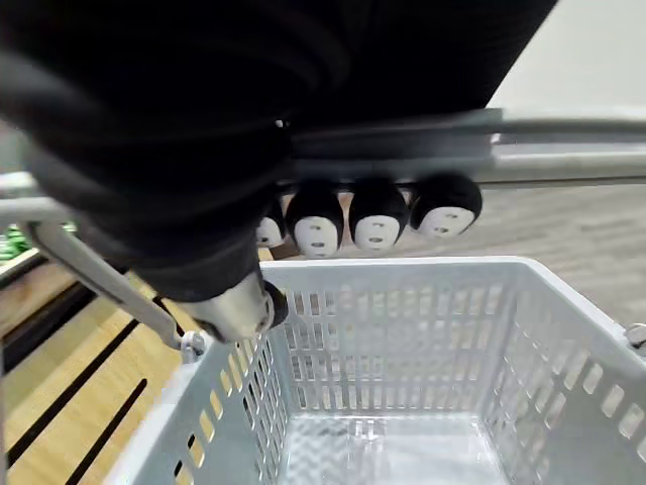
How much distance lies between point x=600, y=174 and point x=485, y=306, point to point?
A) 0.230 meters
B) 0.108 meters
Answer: A)
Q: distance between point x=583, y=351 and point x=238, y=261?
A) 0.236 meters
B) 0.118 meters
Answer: A)
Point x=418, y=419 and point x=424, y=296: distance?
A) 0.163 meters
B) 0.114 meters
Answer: A)
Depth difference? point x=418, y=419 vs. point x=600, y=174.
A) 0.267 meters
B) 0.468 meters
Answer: A)
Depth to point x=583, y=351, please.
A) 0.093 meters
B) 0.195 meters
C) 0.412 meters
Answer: B)
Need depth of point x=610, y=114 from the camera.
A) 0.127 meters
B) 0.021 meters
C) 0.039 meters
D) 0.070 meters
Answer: D)
